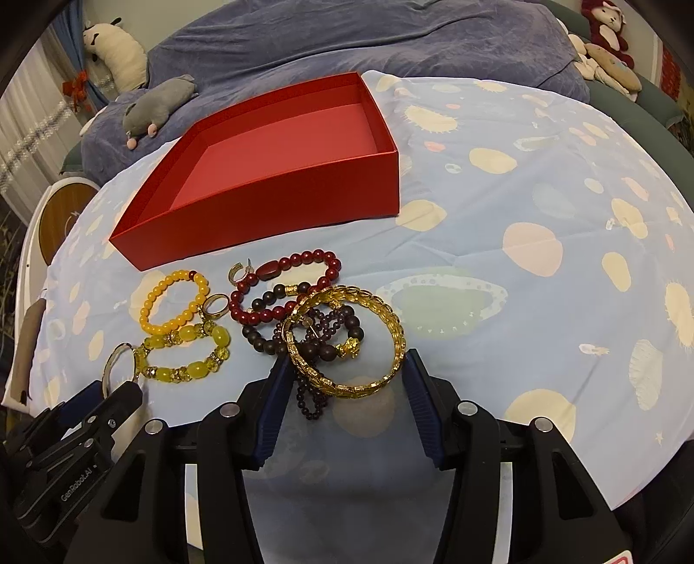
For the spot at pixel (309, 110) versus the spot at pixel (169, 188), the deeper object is the spot at pixel (309, 110).
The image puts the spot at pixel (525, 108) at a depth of 25.4 centimetres.
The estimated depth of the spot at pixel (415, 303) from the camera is 14.0 centimetres.
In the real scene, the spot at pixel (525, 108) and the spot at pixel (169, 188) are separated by 48.2 centimetres, point to point.
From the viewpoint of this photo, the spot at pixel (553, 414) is 9.3 centimetres away.
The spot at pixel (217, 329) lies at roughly 14.7 centimetres from the camera.
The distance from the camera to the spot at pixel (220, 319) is 15.7 centimetres.
